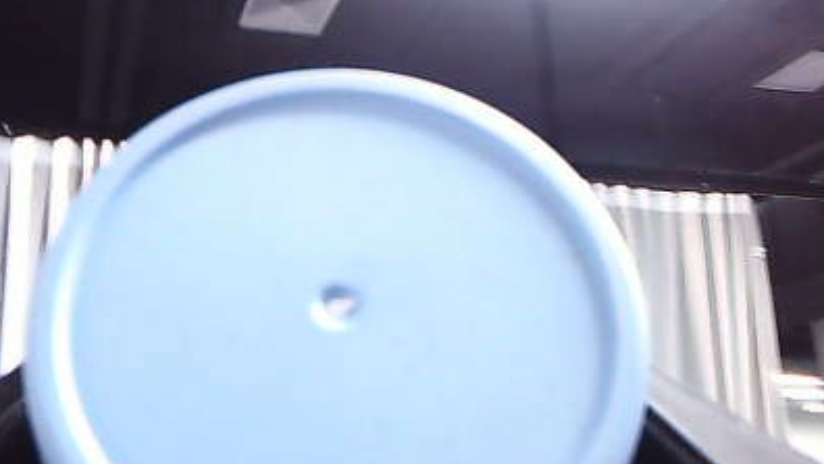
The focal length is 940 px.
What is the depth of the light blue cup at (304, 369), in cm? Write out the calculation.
Real size: about 5.9 cm
Edges: (26, 369), (648, 369)
Size in the image = 648 - 26 = 622 px
Distance = focal length * real size / size in the image = 940 * 5.9 / 622 = 8.9 cm
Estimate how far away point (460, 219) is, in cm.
10.0
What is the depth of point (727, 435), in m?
0.098
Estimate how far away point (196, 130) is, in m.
0.104
